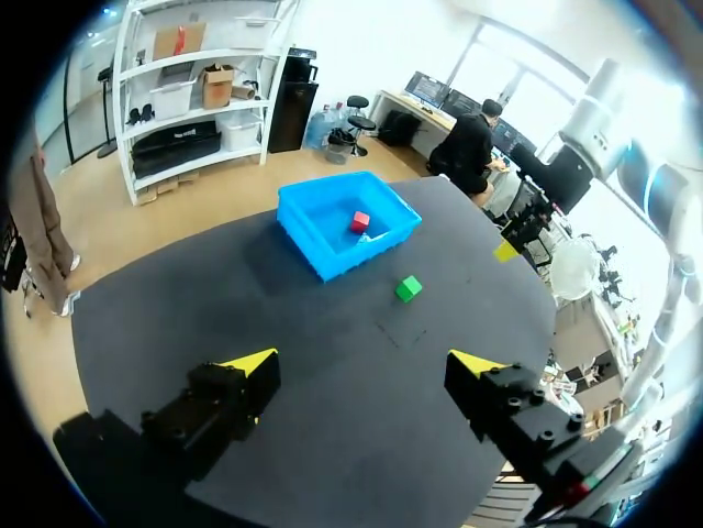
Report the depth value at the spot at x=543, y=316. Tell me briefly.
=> The spot at x=543, y=316 lies at roughly 0.557 m from the camera.
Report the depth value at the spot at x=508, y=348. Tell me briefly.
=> The spot at x=508, y=348 lies at roughly 0.421 m from the camera.
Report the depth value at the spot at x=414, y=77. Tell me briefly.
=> The spot at x=414, y=77 lies at roughly 2.127 m from the camera.
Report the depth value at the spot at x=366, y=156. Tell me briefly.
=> The spot at x=366, y=156 lies at roughly 2.278 m from the camera.
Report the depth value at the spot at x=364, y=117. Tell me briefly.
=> The spot at x=364, y=117 lies at roughly 2.219 m from the camera.
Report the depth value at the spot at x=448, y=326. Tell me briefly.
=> The spot at x=448, y=326 lies at roughly 0.399 m from the camera.
